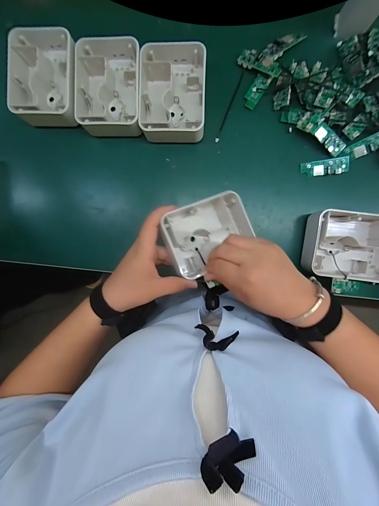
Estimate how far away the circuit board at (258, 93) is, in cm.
34.8
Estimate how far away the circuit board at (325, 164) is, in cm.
34.6
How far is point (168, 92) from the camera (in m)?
0.319
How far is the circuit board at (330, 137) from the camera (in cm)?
33.6
